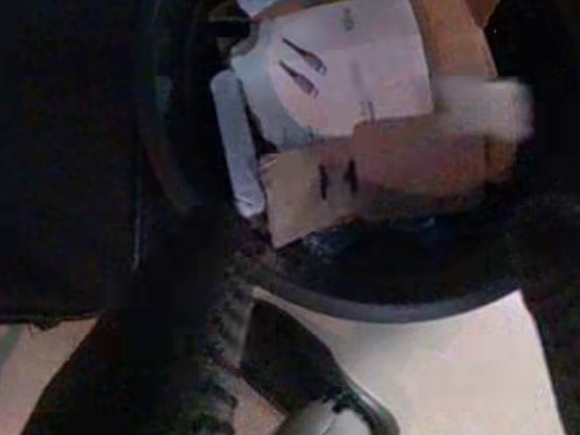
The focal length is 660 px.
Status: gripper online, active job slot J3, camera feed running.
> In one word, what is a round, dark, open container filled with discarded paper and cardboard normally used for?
Waste
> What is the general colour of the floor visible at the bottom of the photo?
Pale, off-white
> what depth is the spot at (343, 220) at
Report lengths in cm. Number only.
41.9
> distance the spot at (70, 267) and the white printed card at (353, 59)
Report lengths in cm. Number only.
20.3
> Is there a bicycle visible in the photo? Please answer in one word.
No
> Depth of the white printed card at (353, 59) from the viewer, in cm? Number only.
40.3
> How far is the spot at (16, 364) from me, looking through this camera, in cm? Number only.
57.6
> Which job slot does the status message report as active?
J3
